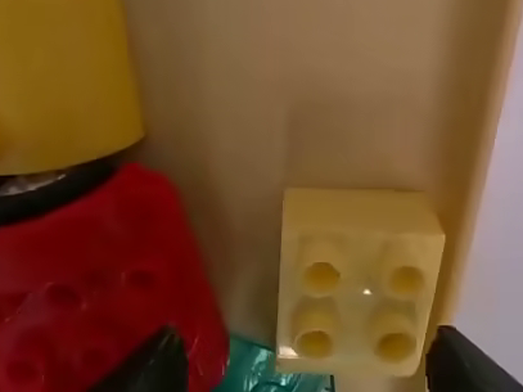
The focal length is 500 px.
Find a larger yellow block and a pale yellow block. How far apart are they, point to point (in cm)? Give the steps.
Larger yellow block: pixel (7, 79), depth: about 8.3 cm
Pale yellow block: pixel (361, 251), depth: about 10.2 cm
Difference in the image plane: about 6.9 cm
Depth difference = 10.2 - 8.3 = 1.9 cm
Total distance = sqrt(difference in the image plane^2 + depth difference^2) = sqrt(6.9^2 + 1.9^2) = 7.2 cm
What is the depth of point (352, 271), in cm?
10.4
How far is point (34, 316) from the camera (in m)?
0.096
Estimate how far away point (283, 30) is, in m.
0.101
